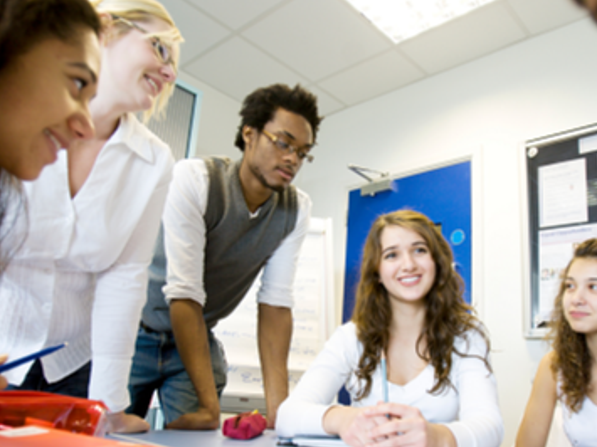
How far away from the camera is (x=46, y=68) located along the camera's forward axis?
25.9 inches

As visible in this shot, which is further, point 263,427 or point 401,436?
point 263,427

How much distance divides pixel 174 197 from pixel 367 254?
68 cm

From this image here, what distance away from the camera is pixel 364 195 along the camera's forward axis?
10.6 feet

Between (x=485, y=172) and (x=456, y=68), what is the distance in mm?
745

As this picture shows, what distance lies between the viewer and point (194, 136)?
279 cm

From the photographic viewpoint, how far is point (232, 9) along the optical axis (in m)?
2.62

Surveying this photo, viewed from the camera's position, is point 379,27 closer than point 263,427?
No

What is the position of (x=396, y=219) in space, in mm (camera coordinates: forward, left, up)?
(1566, -333, 11)

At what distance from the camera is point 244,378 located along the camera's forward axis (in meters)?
2.87

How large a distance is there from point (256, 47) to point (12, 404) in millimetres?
2491

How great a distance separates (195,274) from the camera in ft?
4.98

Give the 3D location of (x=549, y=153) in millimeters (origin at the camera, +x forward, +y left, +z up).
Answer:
(2384, -1314, 361)

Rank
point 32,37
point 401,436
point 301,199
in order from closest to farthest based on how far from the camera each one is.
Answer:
1. point 32,37
2. point 401,436
3. point 301,199

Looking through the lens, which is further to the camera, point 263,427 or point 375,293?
point 375,293

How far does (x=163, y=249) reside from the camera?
1767 millimetres

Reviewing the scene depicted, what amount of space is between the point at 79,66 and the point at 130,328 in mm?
712

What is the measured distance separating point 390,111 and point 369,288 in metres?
2.01

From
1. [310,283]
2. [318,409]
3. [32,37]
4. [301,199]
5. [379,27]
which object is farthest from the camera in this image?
[310,283]

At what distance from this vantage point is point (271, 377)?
1.70 m

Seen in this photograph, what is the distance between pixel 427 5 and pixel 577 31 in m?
0.80

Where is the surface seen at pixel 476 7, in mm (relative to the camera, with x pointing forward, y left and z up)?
(2436, -934, 1117)

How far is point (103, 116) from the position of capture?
1.24 metres
